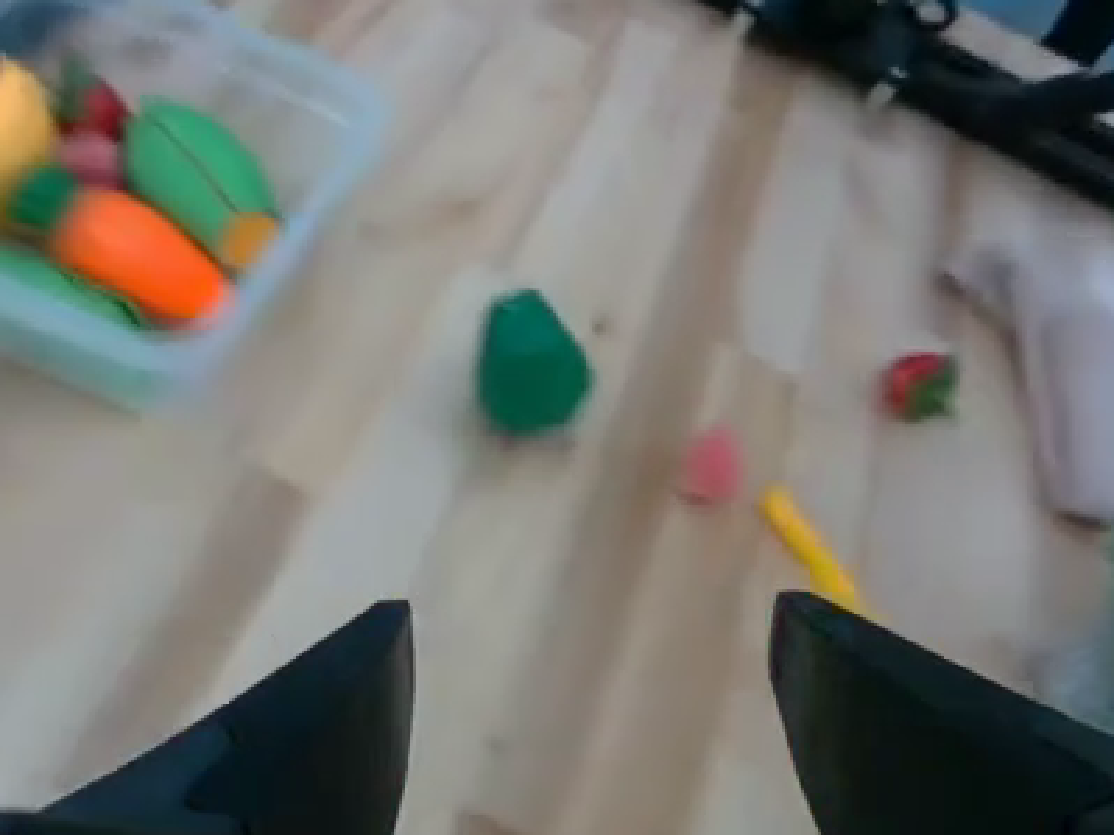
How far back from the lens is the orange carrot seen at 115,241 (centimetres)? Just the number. 33.8
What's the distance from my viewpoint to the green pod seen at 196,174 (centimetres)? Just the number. 35.1
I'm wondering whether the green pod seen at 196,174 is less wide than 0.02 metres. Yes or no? No
